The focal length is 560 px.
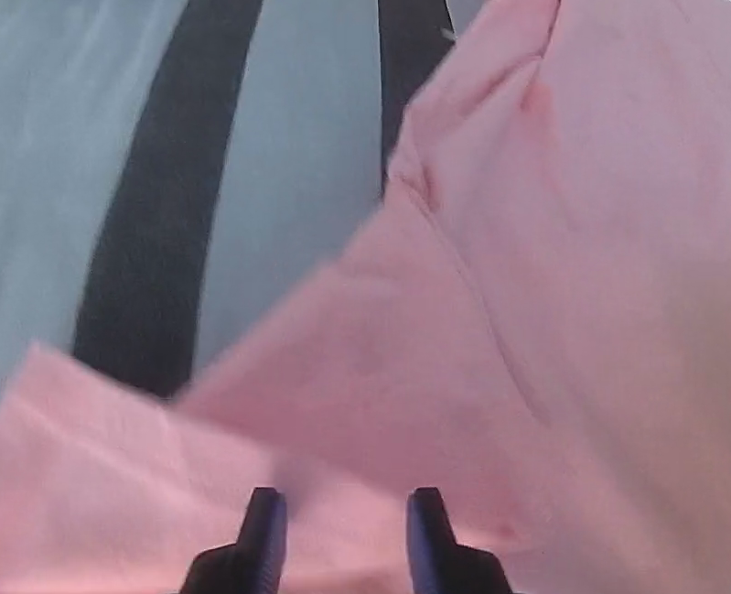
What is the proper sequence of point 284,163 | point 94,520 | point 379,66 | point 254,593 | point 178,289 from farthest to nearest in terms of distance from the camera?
point 379,66 > point 284,163 > point 178,289 > point 94,520 > point 254,593

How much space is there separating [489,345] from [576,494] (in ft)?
0.159

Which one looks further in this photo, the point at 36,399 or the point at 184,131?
the point at 184,131

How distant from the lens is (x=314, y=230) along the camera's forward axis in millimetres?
164

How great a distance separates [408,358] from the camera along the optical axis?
0.147m

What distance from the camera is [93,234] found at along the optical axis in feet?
0.482

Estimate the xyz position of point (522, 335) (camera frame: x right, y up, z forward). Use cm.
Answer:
(4.6, -1.1, 16.0)

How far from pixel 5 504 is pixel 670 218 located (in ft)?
0.781

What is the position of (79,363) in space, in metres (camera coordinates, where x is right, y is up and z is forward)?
(-0.073, -0.016, 0.129)

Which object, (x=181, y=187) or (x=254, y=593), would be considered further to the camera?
(x=181, y=187)

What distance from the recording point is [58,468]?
0.112 m

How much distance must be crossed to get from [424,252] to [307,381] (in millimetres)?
52

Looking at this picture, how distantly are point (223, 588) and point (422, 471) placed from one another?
6.6 cm

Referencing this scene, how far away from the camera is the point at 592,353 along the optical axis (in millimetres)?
162

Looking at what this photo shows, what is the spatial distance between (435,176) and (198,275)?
8.2 centimetres

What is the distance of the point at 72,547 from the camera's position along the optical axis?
0.104 meters

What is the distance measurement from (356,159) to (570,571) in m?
0.140

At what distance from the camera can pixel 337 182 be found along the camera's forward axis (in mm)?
174

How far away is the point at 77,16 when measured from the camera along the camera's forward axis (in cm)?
19.4

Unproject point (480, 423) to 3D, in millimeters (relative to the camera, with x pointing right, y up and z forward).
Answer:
(30, -33, 143)

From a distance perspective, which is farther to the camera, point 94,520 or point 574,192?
point 574,192

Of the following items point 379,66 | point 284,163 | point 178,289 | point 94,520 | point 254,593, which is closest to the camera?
point 254,593

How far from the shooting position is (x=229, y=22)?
0.204m
